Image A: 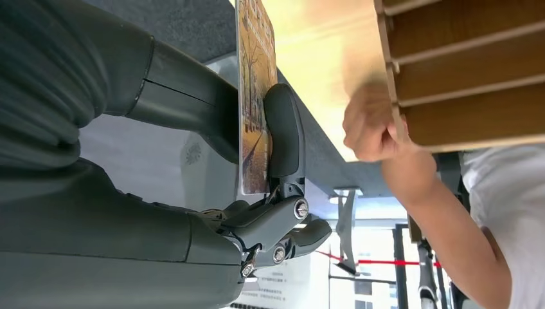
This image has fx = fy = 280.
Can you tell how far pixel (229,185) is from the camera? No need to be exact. 1.3 m.
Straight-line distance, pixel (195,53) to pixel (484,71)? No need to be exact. 1.5 m.
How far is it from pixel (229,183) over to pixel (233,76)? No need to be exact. 0.6 m.
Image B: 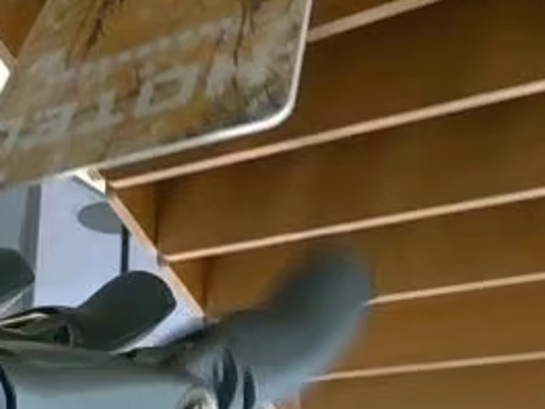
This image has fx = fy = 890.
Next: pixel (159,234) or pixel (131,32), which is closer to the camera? Pixel (131,32).
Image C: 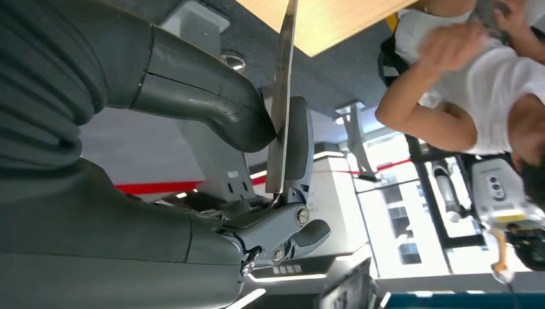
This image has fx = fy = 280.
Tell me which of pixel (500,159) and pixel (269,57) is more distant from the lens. Pixel (269,57).
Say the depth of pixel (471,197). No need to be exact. 1.6 m.
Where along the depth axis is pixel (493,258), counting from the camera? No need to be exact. 1.5 m.
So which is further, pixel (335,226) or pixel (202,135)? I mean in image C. Pixel (335,226).
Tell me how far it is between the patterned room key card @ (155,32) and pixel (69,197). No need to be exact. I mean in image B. 2.6 m.
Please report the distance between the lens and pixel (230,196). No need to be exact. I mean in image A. 1.3 m.
